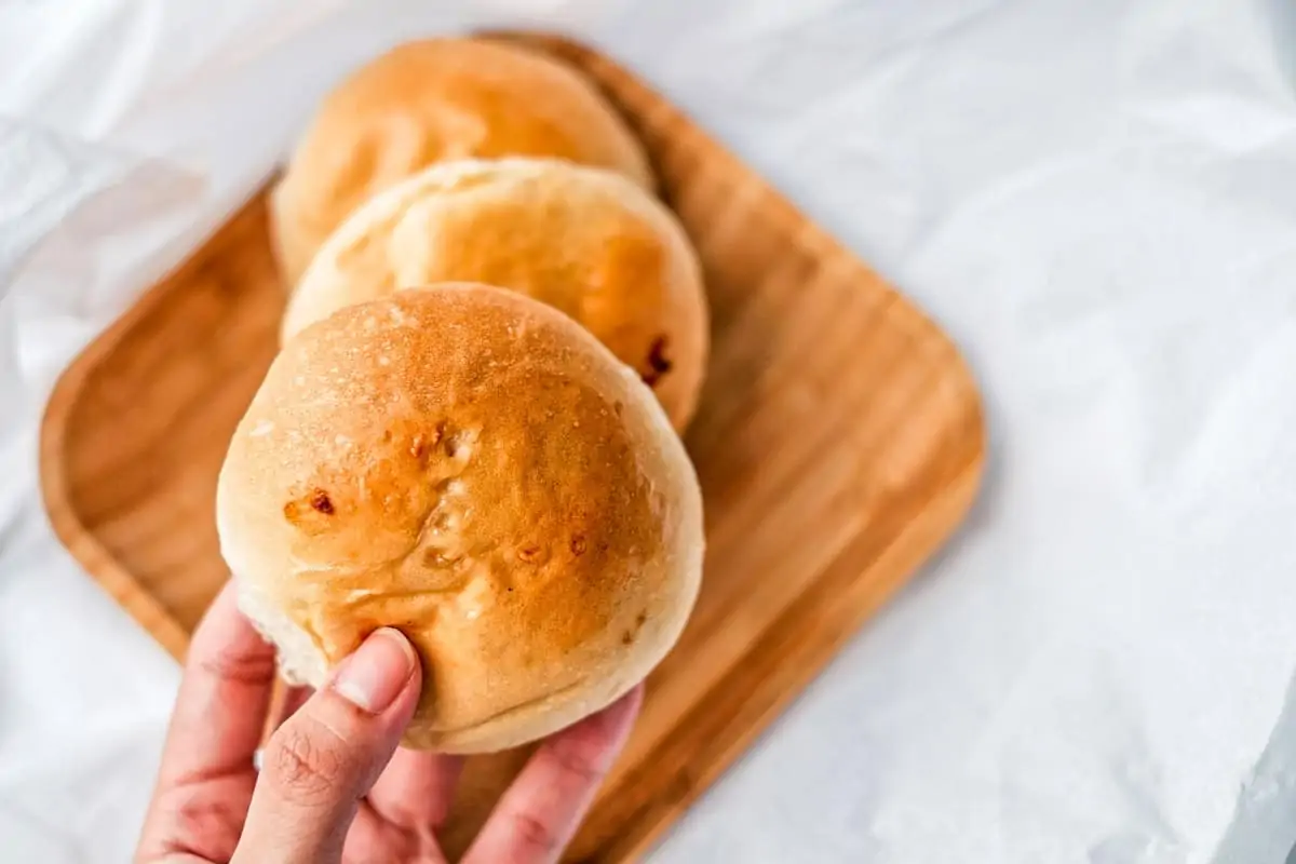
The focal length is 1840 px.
The bread roll seen at (466,511) has a depth from the camera of 13.6 inches.
Along the camera's viewing axis, point (700,699) is 17.6 inches out.
distance from point (93,370) to the bread roll seen at (466,511) is roughly 6.8 inches
The image puts point (93,370) at a depth of 18.7 inches.
From where the picture was taken, point (879,291) is about 18.6 inches away.
The 3D distance between point (700,699) and point (879,291) comes to 4.5 inches.
The distance from the camera to point (119,686) is 18.4 inches.
